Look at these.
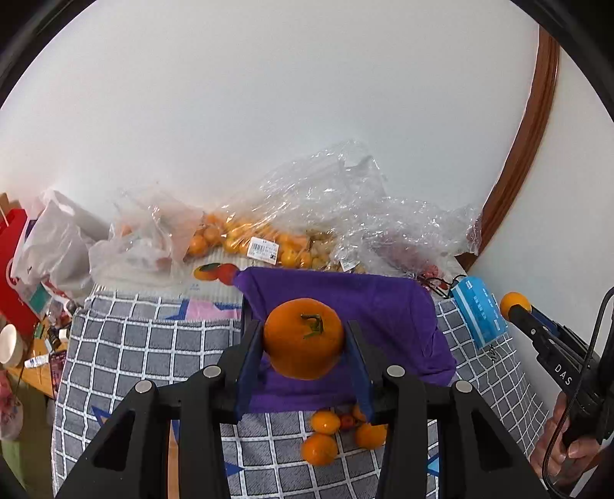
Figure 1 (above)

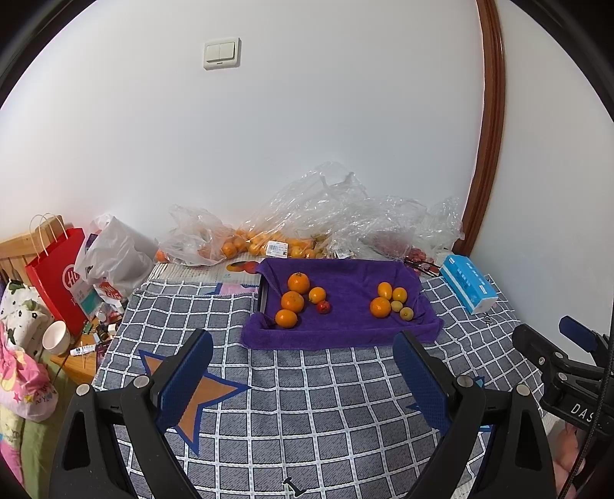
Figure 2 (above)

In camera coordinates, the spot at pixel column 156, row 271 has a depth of 19.7 inches.
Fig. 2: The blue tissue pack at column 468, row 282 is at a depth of 17.3 inches.
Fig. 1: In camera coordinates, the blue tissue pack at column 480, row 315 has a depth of 14.9 inches.
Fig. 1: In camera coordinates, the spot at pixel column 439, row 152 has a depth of 16.6 inches.
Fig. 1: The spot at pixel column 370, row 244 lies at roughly 16.1 inches from the camera.
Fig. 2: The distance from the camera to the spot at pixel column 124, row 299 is 19.9 inches.
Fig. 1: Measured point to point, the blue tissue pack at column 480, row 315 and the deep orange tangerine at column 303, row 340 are 18.2 inches apart.
